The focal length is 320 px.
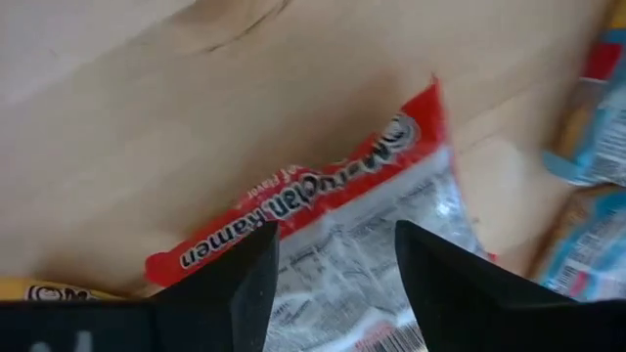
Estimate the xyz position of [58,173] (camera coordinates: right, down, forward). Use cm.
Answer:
(-9.1, -0.1, 11.3)

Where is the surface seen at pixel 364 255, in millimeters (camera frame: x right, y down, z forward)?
(21, 30, 123)

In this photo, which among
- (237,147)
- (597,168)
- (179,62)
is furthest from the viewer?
(597,168)

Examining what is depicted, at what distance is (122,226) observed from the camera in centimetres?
13.1

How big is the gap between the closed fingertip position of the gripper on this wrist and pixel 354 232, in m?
0.012

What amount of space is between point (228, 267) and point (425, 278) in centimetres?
5.1

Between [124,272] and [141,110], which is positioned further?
[124,272]

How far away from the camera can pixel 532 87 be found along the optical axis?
0.479 ft

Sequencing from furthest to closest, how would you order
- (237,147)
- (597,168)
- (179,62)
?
(597,168) → (237,147) → (179,62)

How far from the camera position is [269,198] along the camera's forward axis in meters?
0.118

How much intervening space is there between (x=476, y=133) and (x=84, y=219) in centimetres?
17.6

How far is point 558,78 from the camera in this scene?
0.147 metres

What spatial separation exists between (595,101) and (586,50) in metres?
0.023

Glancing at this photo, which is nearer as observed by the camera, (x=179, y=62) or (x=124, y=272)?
(x=179, y=62)

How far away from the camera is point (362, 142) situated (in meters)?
0.139

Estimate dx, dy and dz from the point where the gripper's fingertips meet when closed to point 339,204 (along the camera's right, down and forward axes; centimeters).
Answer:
(0.0, -0.9, 0.6)

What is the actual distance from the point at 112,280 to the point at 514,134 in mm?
205

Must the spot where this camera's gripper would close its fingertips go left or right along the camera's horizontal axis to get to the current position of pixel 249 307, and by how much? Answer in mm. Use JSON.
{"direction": "left", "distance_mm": 24}

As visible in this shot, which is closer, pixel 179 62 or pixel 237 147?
pixel 179 62

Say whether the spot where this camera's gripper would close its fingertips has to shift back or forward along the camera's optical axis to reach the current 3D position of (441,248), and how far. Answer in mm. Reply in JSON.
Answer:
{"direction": "back", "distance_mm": 27}

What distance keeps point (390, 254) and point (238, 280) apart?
0.249ft

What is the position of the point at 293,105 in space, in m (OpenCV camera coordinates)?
(-0.007, -0.028, 0.124)

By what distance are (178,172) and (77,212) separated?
42 millimetres

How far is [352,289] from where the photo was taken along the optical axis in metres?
0.128

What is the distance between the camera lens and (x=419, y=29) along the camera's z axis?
0.120 metres

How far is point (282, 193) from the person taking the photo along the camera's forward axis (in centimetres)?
11.7

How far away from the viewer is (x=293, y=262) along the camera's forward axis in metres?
0.120
